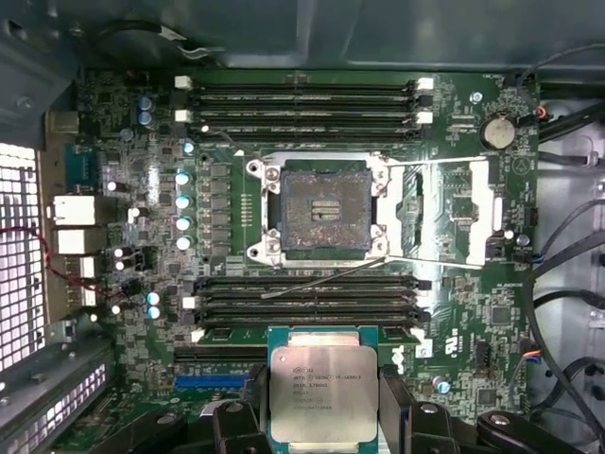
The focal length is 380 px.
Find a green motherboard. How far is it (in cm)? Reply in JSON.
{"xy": [473, 313], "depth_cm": 25.7}
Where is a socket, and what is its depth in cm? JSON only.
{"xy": [317, 213], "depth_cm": 24.7}
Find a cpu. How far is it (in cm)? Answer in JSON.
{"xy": [323, 392], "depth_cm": 14.6}
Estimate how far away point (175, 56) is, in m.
0.22
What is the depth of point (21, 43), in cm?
15.7
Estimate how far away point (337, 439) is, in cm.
14.8
